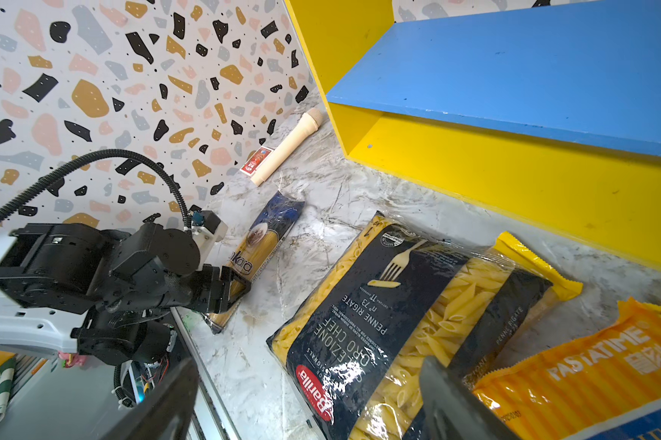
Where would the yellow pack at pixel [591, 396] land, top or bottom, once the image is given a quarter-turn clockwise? bottom
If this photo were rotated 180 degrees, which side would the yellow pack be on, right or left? left
